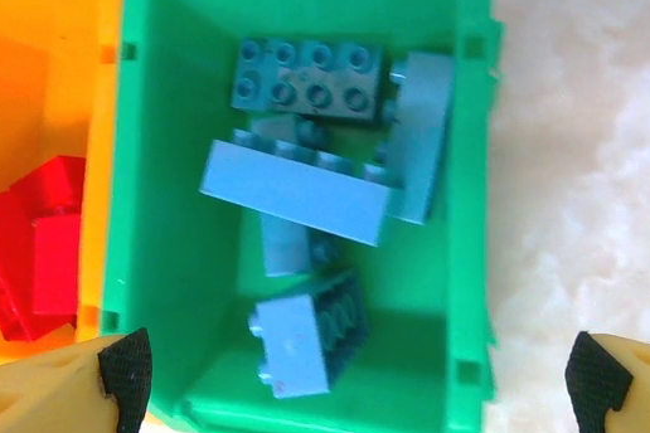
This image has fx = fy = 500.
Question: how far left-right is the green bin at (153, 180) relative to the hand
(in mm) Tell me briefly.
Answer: Looks like 69 millimetres left.

